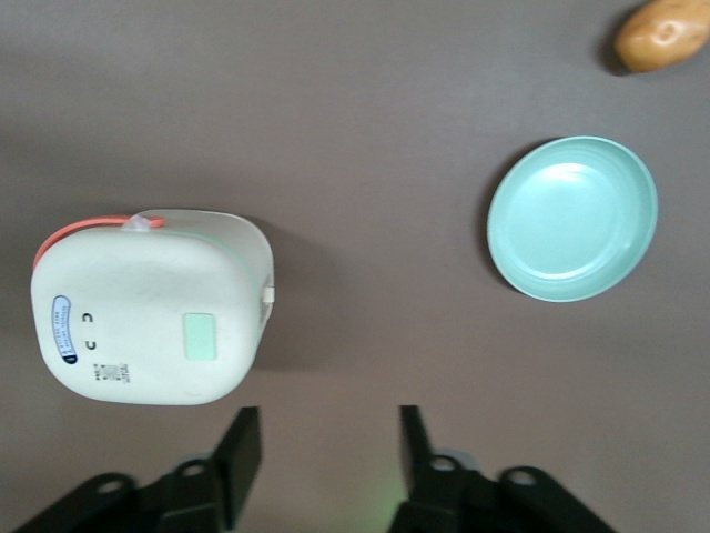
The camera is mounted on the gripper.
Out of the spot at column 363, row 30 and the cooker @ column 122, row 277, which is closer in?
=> The cooker @ column 122, row 277
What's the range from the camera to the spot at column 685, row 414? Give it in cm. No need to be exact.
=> 61 cm
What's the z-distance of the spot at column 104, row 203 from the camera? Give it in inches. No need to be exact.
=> 20 in
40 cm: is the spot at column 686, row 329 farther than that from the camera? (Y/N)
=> Y
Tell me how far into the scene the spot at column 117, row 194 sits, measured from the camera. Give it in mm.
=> 507 mm
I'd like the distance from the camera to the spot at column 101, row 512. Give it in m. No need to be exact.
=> 0.09 m
